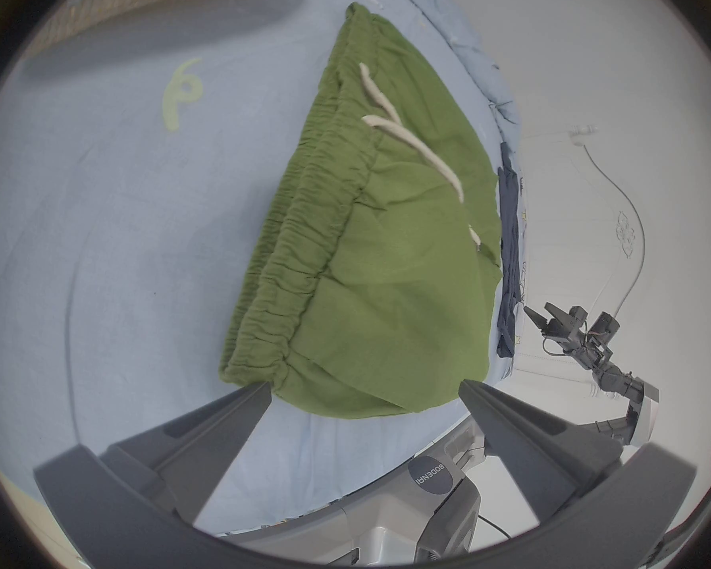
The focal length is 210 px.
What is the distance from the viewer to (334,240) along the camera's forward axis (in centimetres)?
10.7

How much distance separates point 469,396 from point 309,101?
0.663 feet

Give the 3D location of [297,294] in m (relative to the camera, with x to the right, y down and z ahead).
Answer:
(-0.029, 0.005, 0.101)

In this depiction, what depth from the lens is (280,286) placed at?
95mm

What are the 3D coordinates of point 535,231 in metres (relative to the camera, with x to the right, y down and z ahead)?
(0.899, -0.271, 0.795)

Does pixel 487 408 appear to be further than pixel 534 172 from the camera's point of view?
No

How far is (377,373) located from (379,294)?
0.179ft

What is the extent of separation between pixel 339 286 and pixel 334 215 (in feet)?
0.12

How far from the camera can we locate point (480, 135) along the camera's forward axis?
0.39 m

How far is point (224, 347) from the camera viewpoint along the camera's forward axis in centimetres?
9.1

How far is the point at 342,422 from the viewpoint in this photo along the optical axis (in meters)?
0.15

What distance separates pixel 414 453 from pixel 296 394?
25.0 centimetres

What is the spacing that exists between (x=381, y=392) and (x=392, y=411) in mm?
34

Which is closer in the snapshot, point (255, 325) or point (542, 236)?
point (255, 325)

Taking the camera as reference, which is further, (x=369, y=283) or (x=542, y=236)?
(x=542, y=236)

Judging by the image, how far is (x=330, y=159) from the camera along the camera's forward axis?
9.9cm

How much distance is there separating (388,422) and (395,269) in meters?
0.17

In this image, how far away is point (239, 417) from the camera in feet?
0.21

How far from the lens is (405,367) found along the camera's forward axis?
143mm

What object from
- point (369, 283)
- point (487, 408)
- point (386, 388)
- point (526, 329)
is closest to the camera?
point (487, 408)

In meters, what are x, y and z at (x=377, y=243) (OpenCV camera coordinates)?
(0.012, -0.023, 0.114)

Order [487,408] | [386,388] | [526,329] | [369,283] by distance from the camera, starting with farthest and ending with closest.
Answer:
1. [526,329]
2. [386,388]
3. [369,283]
4. [487,408]

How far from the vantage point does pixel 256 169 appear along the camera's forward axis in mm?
98
